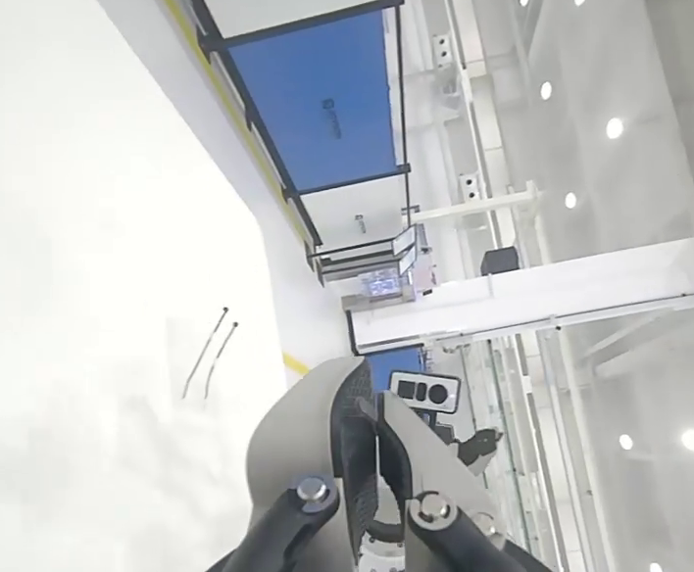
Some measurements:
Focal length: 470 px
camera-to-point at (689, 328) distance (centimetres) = 327
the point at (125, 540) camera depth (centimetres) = 29
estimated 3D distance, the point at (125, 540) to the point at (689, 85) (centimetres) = 426
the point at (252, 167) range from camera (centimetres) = 275
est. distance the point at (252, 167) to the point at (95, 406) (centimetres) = 257
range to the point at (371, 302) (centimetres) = 430
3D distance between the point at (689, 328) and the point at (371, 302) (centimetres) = 261
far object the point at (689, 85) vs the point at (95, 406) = point at (689, 85)
